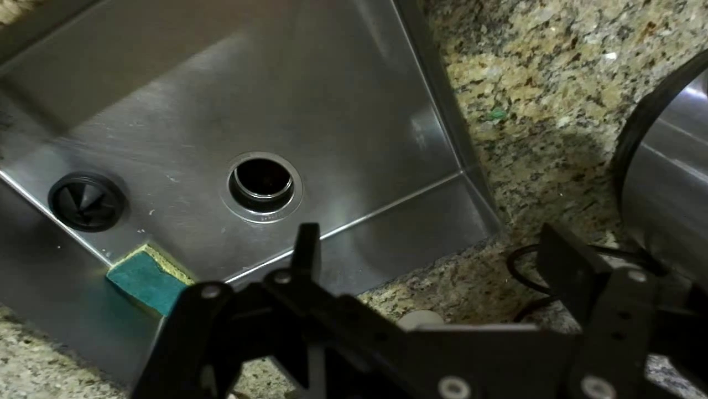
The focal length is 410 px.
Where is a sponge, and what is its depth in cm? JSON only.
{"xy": [146, 282], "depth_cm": 60.6}
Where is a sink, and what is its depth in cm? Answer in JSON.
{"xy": [343, 111], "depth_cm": 54.2}
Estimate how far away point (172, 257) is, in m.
0.62
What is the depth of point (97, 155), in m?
0.53
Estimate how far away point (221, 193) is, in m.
0.58
